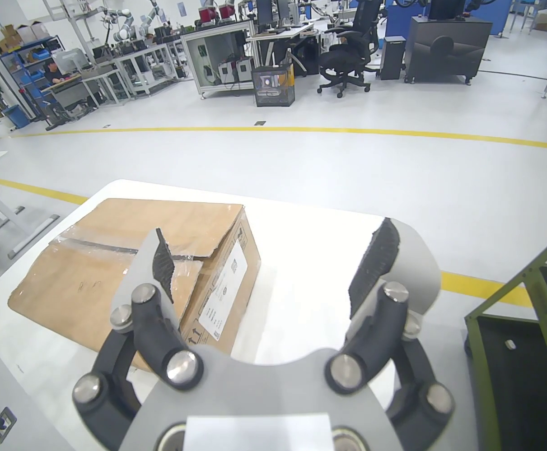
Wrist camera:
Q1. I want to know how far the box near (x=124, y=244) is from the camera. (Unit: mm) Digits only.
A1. 320

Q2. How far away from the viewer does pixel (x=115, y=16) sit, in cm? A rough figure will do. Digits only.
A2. 351

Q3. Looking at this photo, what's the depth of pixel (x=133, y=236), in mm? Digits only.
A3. 333

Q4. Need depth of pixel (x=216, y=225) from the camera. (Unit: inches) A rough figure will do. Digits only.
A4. 13

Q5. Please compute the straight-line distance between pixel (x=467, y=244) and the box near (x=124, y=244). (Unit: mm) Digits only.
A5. 1482

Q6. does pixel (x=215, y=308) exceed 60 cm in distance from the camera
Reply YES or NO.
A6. NO.

